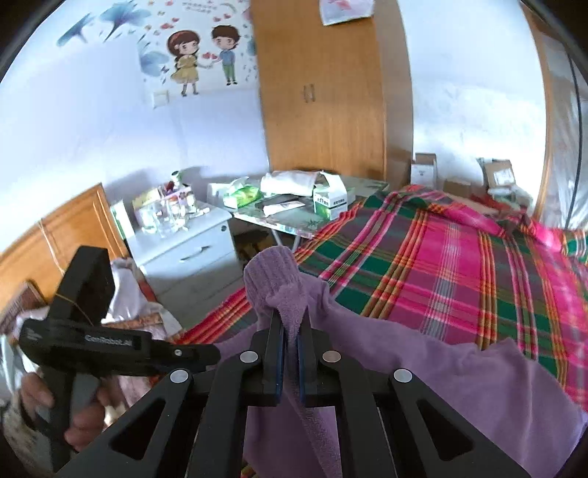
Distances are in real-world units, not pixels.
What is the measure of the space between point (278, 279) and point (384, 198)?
417 millimetres

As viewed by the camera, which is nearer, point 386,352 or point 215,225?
point 386,352

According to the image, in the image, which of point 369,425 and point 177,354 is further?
point 177,354

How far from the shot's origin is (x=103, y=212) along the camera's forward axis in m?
0.700

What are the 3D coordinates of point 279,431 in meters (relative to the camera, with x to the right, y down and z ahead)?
(-0.010, 0.140, 0.138)

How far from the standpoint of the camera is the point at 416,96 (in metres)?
1.060

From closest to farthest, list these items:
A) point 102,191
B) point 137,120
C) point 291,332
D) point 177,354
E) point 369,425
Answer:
point 369,425 → point 291,332 → point 177,354 → point 102,191 → point 137,120

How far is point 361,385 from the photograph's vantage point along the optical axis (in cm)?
6.2

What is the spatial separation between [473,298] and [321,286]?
0.214 metres

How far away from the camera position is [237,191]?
35.35 inches

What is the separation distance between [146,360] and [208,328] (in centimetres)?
13.1

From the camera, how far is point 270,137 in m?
1.358

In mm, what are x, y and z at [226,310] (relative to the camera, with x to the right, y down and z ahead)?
(-84, 72, 271)

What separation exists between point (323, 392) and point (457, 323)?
23.2 cm

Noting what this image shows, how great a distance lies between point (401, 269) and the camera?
0.973 feet

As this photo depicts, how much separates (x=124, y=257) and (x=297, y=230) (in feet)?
2.584

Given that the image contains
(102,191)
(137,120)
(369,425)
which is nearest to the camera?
(369,425)

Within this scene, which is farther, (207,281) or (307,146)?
(307,146)

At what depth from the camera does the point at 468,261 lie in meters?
0.285

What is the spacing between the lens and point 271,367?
0.244 ft

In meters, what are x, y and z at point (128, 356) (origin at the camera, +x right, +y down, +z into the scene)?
(-0.108, 0.068, 0.108)

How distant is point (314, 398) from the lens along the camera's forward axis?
64mm
